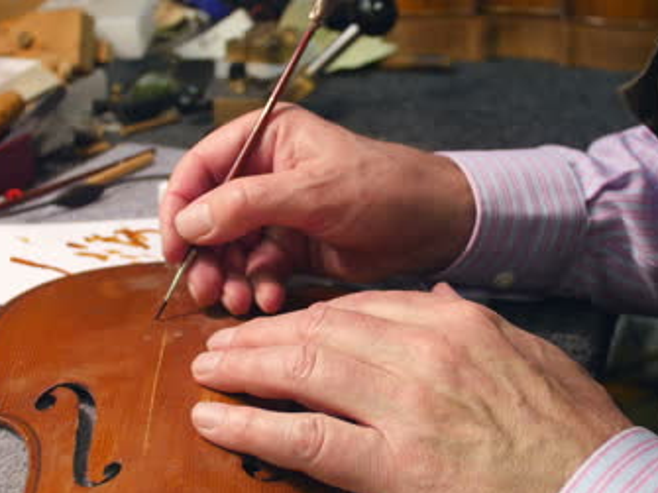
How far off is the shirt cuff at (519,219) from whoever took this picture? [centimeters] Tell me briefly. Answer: Somewhere near 53.5 centimeters.
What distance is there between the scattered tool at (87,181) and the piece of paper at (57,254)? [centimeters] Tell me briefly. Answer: 11.2 centimeters or so.
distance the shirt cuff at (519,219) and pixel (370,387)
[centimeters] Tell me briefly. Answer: I'd say 18.7 centimeters.
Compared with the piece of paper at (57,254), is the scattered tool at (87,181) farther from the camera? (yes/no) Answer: Yes
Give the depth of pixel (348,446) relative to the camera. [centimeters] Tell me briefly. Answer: 38.1 centimeters or so.
